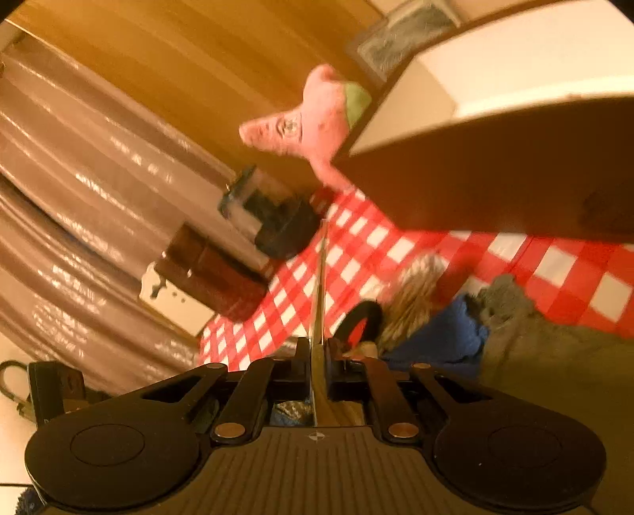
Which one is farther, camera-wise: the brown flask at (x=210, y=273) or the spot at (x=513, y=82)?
the brown flask at (x=210, y=273)
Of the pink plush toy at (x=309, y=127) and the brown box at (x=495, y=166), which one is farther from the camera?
the pink plush toy
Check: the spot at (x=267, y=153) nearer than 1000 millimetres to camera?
yep
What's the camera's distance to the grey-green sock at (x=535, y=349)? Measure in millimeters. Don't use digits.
one hundred thirty-six millimetres
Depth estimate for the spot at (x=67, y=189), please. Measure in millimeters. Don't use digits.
one thousand fifty-seven millimetres
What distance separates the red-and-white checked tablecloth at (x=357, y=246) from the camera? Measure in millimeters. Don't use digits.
three hundred eighty-eight millimetres
